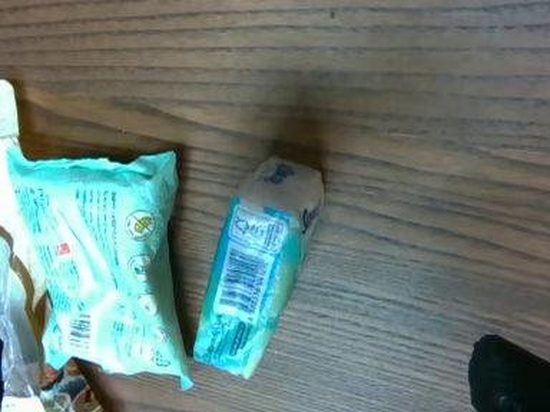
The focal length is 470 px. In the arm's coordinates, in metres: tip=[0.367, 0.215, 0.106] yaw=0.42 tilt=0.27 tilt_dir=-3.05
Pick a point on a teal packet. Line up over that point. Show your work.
Teal packet: pixel (272, 218)
Spot straight below the gripper: (297, 233)
Error right in the picture: about -0.007 m
Error up in the picture: about 0.005 m
Picture right, in the arm's axes = (cos(yaw), sin(yaw)) = (cos(0.42), sin(0.42)) = (0.913, 0.408)
Picture up, in the arm's axes = (-sin(yaw), cos(yaw)) = (-0.408, 0.913)
Move = error right * picture right + error up * picture up = -0.007 * (0.913, 0.408) + 0.005 * (-0.408, 0.913) = (-0.008, 0.002) m
Goal = tip + move = (0.367, 0.215) + (-0.008, 0.002) = (0.359, 0.217) m
Distance to move = sqrt((-0.008)^2 + 0.002^2) = 0.008 m
Lined up before moving (within 0.02 m)? 0.008 < 0.02, so yes
